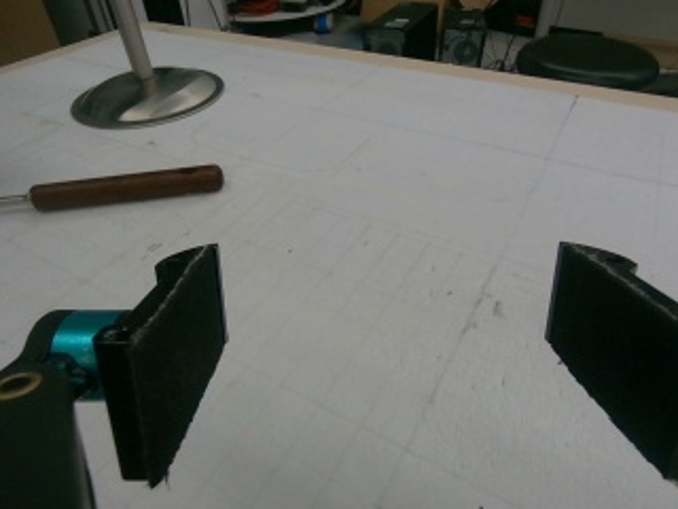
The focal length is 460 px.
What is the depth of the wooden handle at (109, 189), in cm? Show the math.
Actual size ~ 12.3 cm
Endpoints: (31, 199), (220, 177)
Size in pixels = sqrt((220 - 31)**2 + (199 - 177)**2) = 190 px
Depth = focal length * actual size / size in pixels = 460 * 12.3 / 190 = 29.8 cm
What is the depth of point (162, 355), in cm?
7.1
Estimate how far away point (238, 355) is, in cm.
21.4
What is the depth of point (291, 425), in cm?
18.6
